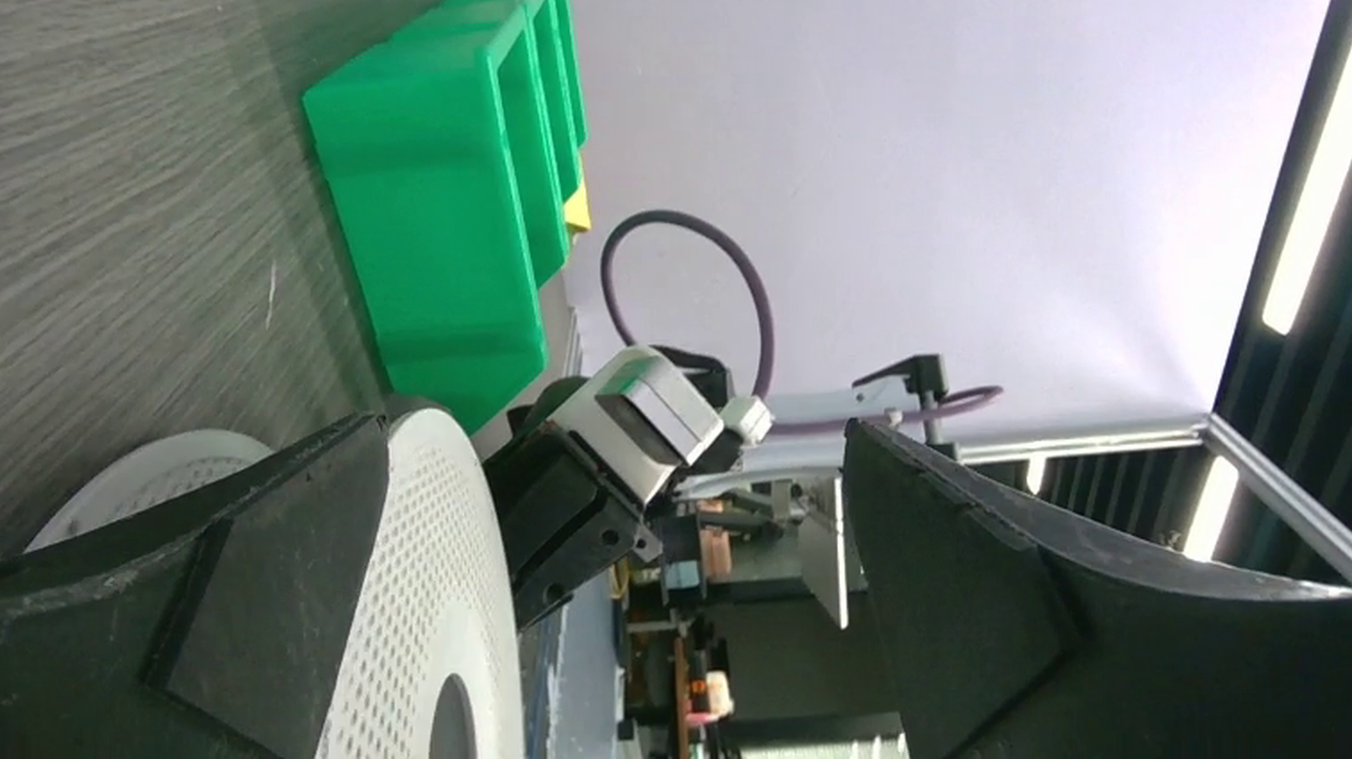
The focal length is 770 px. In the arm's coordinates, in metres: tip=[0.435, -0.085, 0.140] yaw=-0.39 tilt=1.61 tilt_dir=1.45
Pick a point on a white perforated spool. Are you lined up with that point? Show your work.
White perforated spool: pixel (434, 620)
Going straight down, the gripper lands at: (32, 499)
Offset right in the picture ~ 0.068 m
Offset up in the picture ~ 0.012 m (measured parallel to the ground, though from here the point appears below the landing spot)
Picture right, in the arm's axes = (cos(yaw), sin(yaw)) = (cos(-0.39), sin(-0.39)) = (0.925, -0.380)
Picture up, in the arm's axes = (-sin(yaw), cos(yaw)) = (0.380, 0.925)
Move = offset right * picture right + offset up * picture up = 0.068 * (0.925, -0.380) + 0.012 * (0.380, 0.925) = (0.067, -0.015) m
Target = tip + move = (0.435, -0.085) + (0.067, -0.015) = (0.502, -0.100) m
Distance to move = sqrt(0.067**2 + (-0.015)**2) = 0.069 m
Lined up (within 0.02 m)? 0.069 >= 0.02, so no
